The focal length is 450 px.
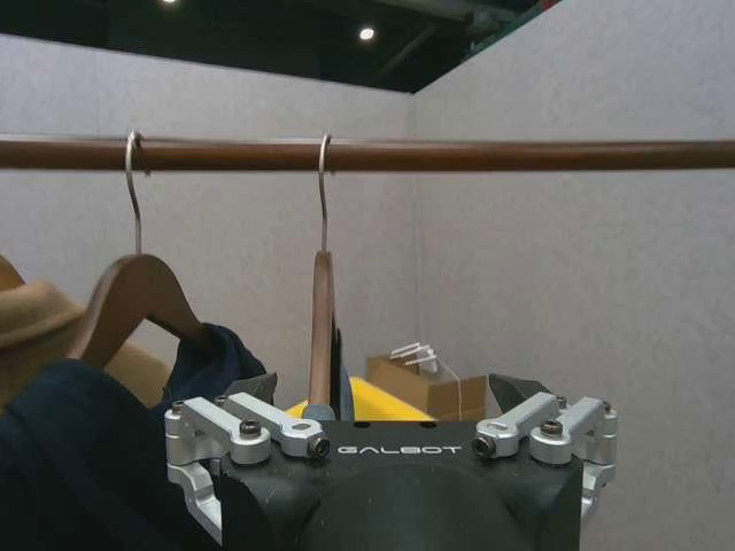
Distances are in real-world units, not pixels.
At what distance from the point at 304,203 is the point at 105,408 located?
3.308 ft

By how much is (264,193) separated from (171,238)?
0.834ft

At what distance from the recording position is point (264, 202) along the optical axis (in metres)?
1.16

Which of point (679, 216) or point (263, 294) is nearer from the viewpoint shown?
point (679, 216)

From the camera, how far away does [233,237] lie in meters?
1.13

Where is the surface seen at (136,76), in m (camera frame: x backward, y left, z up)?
(-1.022, 0.523, 0.464)

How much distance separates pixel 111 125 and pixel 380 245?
0.74 metres

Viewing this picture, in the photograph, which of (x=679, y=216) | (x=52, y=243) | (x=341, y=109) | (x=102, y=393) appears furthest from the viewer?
(x=341, y=109)

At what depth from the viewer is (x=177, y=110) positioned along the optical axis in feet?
3.50

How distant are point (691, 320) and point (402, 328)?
30.42 inches

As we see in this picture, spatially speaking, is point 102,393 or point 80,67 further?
point 80,67

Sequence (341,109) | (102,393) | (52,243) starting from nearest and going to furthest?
(102,393) → (52,243) → (341,109)

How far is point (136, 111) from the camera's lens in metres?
1.03

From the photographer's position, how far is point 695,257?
2.291ft

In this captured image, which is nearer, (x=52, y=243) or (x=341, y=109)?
(x=52, y=243)

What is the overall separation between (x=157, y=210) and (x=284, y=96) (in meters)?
0.43

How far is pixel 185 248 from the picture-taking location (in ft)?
3.57

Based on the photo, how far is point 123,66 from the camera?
101.0 cm

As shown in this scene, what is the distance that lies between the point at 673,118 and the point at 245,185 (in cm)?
90.5

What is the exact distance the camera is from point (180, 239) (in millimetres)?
1084

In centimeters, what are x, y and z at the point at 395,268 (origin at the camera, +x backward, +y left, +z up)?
(-134.7, -9.5, 3.0)

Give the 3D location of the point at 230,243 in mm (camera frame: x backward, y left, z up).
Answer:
(-1132, 336, 87)

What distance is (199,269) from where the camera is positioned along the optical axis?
43.55 inches
